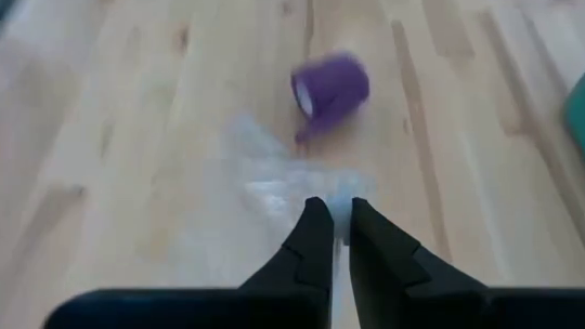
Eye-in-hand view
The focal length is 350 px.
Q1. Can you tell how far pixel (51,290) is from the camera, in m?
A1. Close to 0.237 metres.

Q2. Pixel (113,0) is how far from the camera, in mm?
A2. 388 millimetres, roughly.

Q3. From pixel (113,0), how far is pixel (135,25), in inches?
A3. 2.0 inches or so.

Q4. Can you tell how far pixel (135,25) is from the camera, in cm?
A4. Looks like 37.0 centimetres.

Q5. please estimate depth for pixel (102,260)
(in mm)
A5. Its depth is about 248 millimetres.

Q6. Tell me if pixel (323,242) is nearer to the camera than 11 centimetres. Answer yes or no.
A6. Yes.

